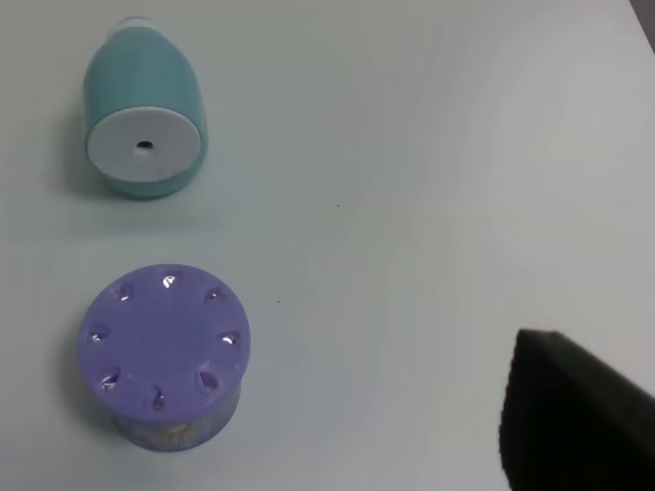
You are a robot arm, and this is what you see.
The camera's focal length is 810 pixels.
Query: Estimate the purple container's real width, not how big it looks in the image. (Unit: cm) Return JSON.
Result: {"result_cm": 7.4}
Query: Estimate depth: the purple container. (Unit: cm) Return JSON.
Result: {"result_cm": 34.7}
